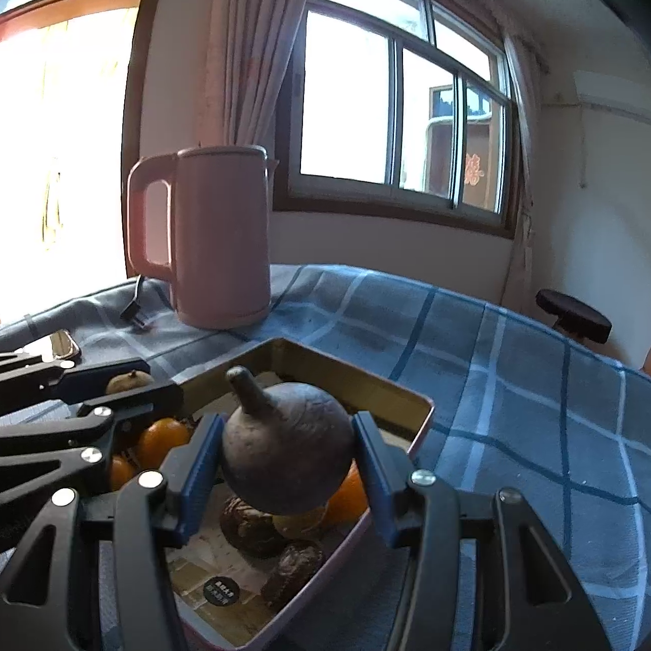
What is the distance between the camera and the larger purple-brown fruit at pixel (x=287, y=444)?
Close to 0.089 meters.
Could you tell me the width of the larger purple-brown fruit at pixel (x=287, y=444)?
About 0.044 meters, judging by the image.
